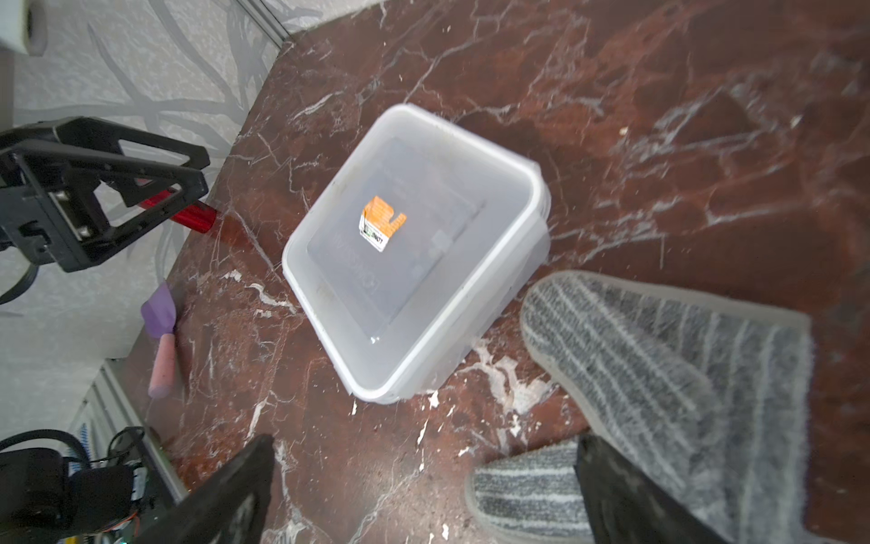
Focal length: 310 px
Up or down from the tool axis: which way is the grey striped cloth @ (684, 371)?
down
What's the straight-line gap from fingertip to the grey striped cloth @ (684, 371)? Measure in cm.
14.8 cm
